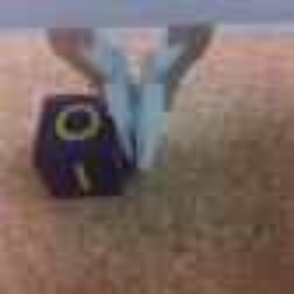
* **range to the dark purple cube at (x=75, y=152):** 0.15 meters
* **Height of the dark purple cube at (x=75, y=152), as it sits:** 0.04 meters
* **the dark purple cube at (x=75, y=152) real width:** 0.03 meters
